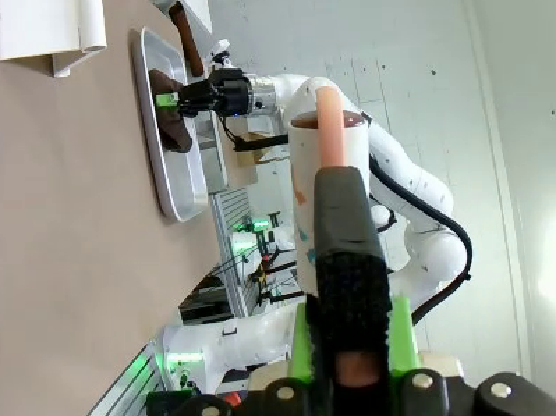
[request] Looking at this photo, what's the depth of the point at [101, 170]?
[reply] Around 0.638 m.
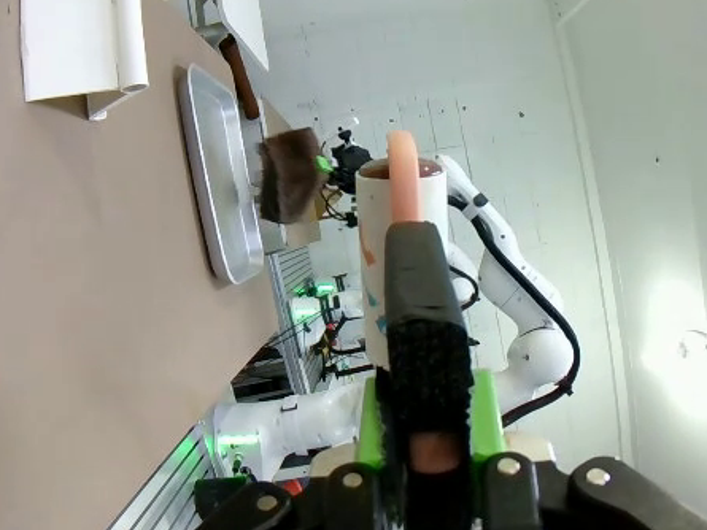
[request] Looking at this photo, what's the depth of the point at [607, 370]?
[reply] Around 4.275 m.
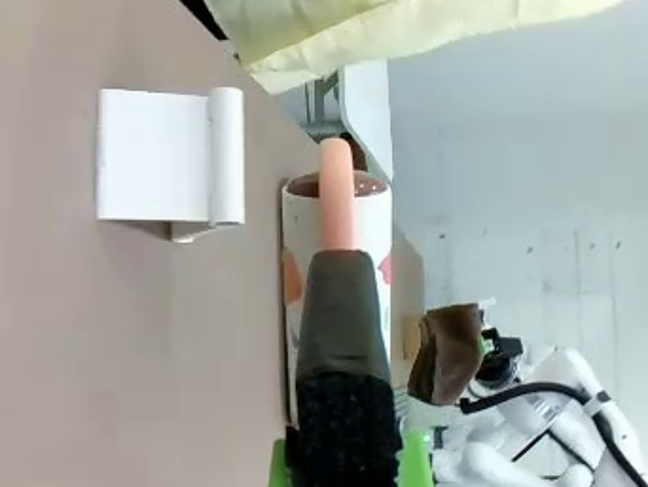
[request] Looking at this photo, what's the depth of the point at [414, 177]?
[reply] Around 4.599 m.
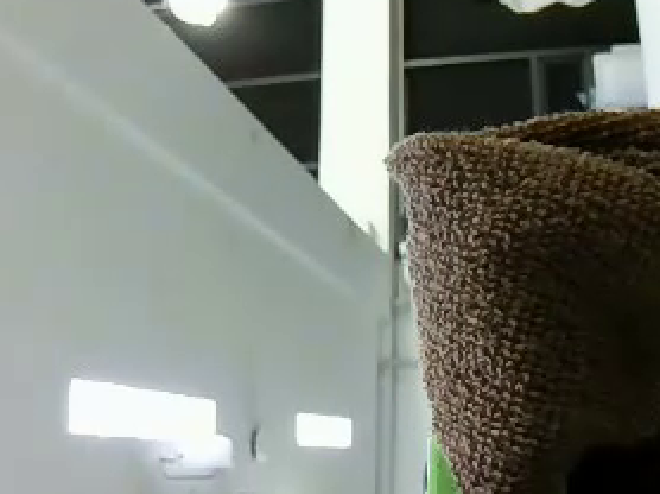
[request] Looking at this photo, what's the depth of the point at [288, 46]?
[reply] Around 6.955 m.
